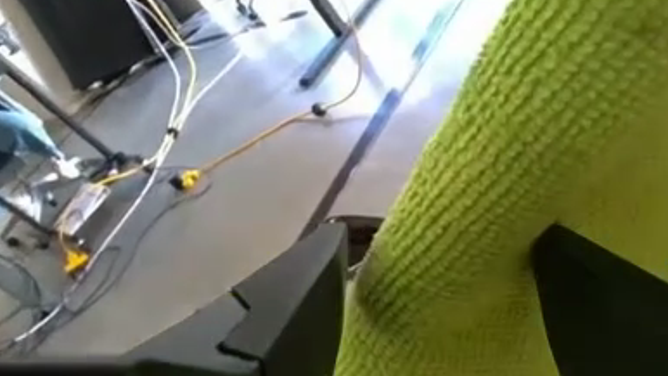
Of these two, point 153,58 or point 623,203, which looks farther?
point 153,58

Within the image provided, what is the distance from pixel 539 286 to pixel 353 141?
1.979 m

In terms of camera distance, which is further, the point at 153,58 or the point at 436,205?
the point at 153,58

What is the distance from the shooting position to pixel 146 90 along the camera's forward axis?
4.035m

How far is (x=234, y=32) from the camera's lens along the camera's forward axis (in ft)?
12.776

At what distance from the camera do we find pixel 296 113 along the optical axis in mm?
2502

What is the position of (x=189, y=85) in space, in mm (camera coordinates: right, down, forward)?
(-899, -648, 3607)

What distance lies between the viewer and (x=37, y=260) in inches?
117.64

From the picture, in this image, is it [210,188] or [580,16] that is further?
[210,188]

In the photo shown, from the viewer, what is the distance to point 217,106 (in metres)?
3.105

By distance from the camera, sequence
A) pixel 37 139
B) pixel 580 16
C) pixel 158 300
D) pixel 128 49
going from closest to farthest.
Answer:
pixel 580 16, pixel 158 300, pixel 37 139, pixel 128 49

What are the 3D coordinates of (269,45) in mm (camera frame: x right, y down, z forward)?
(-372, -831, 3284)

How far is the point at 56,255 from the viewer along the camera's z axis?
2.914 m

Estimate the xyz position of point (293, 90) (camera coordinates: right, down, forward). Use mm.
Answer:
(-187, -462, 2669)

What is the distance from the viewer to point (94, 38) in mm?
4153

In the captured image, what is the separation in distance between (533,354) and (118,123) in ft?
13.381

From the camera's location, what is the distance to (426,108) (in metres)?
1.927

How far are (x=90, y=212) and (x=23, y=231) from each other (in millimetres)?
536

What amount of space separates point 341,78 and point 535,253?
2414 mm

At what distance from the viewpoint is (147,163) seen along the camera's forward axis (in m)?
3.049

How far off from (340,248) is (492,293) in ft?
0.092

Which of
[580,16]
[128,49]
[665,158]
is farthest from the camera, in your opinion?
[128,49]

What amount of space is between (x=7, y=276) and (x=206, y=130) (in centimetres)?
108.4
